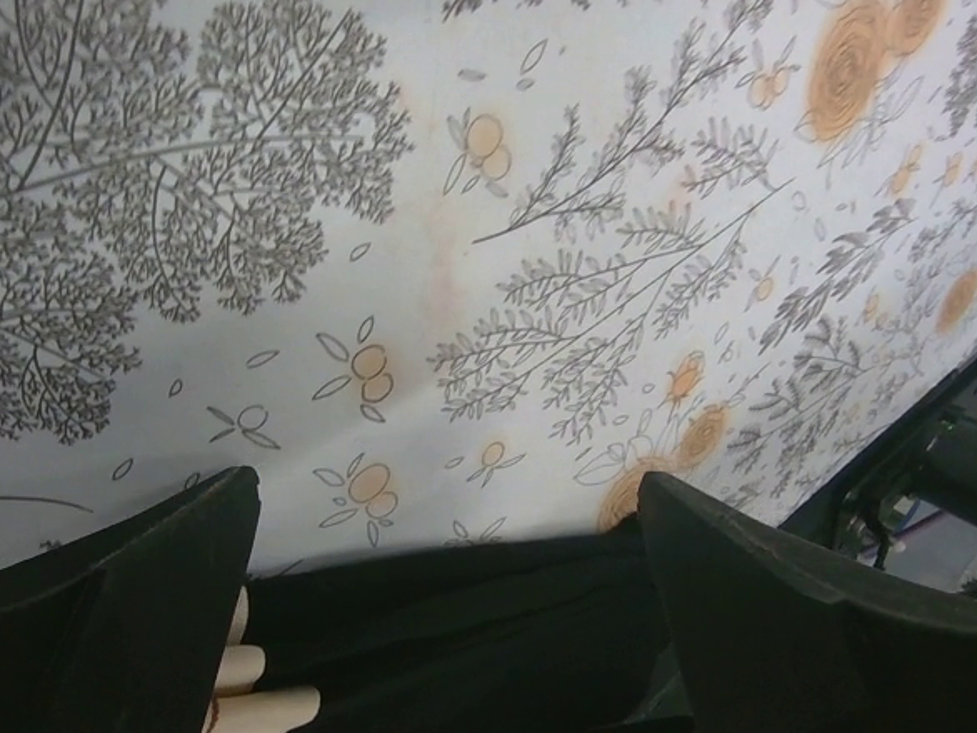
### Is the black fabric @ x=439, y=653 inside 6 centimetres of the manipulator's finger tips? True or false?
False

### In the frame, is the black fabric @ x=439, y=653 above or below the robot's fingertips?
Below

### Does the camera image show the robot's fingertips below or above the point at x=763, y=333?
Below

